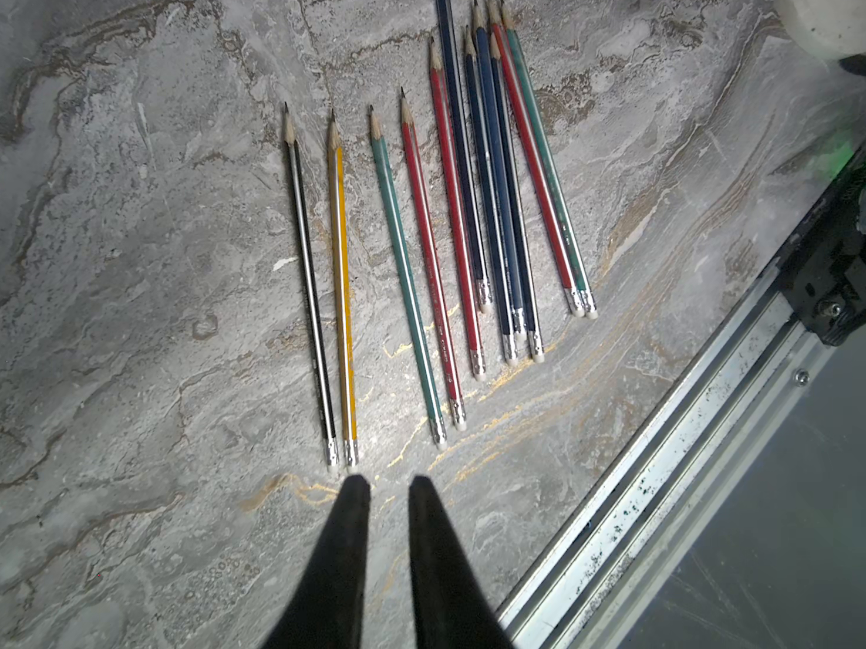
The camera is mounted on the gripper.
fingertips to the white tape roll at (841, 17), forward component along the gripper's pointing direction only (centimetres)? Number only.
25.2
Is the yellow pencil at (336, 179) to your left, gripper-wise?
Yes
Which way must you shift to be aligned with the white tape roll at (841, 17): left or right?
right
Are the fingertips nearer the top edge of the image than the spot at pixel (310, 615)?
Yes
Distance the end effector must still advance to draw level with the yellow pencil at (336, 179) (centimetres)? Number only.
14.6
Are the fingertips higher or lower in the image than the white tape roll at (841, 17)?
Lower
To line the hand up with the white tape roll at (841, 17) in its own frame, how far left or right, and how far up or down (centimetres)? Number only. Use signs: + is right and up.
30.8, 11.6
